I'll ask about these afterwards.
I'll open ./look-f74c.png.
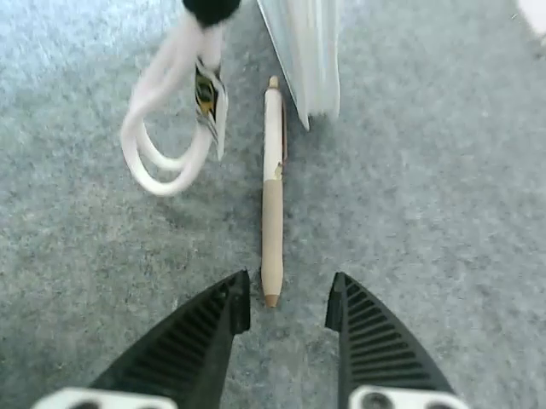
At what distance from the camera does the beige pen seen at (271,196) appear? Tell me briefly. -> 205 millimetres.
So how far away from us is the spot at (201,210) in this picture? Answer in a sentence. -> The depth is 200 millimetres.
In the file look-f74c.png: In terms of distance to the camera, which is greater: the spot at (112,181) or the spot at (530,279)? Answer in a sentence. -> That's the spot at (530,279).
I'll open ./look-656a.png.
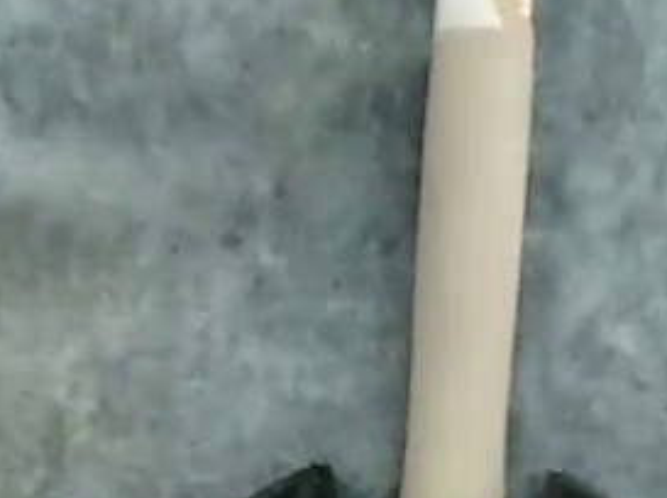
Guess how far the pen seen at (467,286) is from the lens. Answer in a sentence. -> Its depth is about 113 millimetres.
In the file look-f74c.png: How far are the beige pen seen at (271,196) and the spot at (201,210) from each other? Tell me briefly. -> roughly 37 millimetres
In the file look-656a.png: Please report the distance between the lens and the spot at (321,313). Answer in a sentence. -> It's 120 millimetres away.
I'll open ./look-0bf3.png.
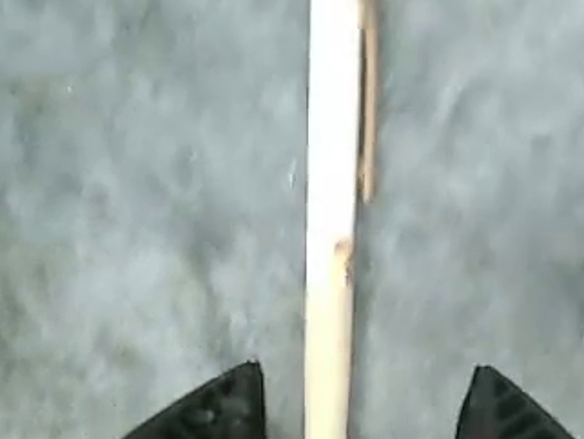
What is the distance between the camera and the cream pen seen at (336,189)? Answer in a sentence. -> The camera is 182 millimetres from the cream pen seen at (336,189).
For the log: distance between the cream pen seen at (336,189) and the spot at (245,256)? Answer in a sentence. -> The distance is about 28 millimetres.
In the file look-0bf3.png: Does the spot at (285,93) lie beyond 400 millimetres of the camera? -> no
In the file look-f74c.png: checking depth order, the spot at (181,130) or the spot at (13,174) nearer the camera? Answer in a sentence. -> The spot at (13,174) is nearer the lens.
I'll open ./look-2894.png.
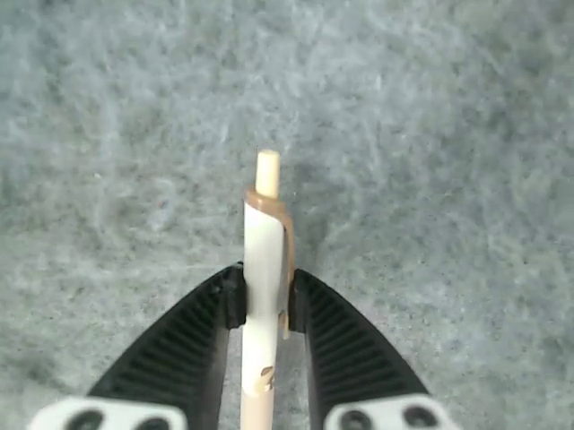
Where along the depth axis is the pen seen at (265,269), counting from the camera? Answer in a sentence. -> It's 119 millimetres away.
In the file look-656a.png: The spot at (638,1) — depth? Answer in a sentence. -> That's 128 millimetres.
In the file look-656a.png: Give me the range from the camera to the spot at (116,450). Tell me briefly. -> Somewhere near 116 millimetres.
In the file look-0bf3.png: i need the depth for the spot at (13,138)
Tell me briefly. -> Close to 184 millimetres.
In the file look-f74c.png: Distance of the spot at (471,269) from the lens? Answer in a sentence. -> It's about 245 millimetres away.
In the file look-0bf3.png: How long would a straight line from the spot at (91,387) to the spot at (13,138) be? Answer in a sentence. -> I get 62 millimetres.
